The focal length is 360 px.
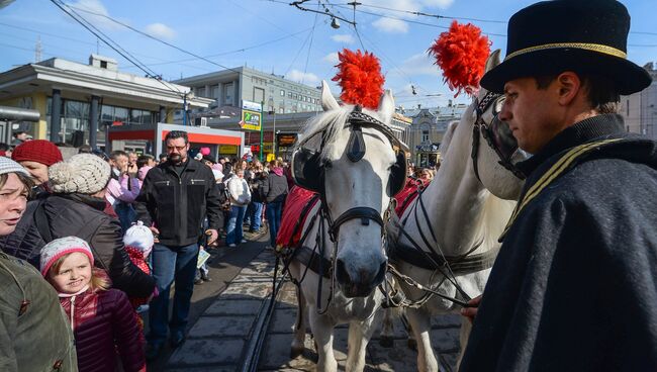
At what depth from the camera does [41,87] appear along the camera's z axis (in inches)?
716

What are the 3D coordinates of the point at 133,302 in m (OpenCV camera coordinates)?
(-1.33, 0.80, 2.48)

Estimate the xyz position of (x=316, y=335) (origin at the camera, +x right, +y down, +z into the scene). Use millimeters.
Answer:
(-78, 998, 2428)

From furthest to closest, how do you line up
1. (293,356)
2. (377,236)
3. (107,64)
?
1. (107,64)
2. (293,356)
3. (377,236)

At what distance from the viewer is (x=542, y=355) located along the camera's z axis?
2.25ft

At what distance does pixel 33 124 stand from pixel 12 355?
23.1 m

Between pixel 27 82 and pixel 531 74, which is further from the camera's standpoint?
pixel 27 82

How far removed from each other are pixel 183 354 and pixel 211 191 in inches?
64.8

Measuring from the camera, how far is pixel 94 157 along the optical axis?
2.49 metres

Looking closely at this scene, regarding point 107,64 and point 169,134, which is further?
point 107,64

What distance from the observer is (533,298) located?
70 cm

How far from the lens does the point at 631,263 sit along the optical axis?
639mm

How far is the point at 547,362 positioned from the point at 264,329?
147 inches

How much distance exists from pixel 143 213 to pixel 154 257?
2.09 feet

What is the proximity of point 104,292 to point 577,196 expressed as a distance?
2.30 meters

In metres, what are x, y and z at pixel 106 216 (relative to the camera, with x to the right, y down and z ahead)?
(-1.40, 0.19, 2.28)

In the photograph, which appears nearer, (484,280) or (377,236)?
(377,236)

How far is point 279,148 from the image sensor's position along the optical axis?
17.8 metres

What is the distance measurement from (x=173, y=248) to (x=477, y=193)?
292 centimetres

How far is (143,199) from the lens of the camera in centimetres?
368

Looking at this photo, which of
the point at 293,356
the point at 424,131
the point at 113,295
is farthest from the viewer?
the point at 424,131

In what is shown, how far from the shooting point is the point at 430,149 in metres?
25.1

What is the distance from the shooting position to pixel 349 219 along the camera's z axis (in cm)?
179
